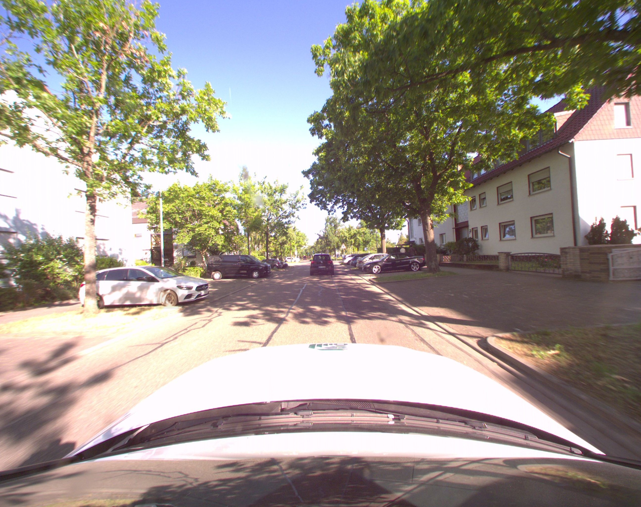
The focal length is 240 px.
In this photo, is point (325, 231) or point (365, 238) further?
point (325, 231)

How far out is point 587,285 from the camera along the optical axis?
7.24 metres

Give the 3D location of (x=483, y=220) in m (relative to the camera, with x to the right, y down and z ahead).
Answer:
(13.70, -2.70, 20.75)

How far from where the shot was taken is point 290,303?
25.6 ft

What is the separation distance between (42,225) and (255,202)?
13826 millimetres

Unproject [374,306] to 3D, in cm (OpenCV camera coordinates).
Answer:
(145, 157, 708)

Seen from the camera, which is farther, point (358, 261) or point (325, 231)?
point (325, 231)

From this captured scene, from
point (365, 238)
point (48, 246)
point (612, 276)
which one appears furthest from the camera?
point (365, 238)

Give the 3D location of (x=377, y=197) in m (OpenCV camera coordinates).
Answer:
(3.11, -3.20, 14.28)

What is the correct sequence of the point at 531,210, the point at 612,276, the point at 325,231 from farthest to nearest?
the point at 325,231 → the point at 531,210 → the point at 612,276

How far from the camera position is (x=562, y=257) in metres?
9.05

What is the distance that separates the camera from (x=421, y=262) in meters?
16.7

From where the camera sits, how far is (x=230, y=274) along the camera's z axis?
1915cm

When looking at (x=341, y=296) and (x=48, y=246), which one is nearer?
(x=341, y=296)

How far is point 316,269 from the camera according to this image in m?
17.4

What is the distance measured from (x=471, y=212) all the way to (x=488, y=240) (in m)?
3.36

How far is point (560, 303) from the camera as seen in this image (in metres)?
5.66

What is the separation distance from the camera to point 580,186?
13.0 meters

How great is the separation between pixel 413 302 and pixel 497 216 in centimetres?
1675

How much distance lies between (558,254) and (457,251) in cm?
1271

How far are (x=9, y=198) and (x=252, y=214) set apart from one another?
14067 millimetres

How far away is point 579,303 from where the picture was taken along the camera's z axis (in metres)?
5.48

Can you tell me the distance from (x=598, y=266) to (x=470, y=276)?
4085 mm
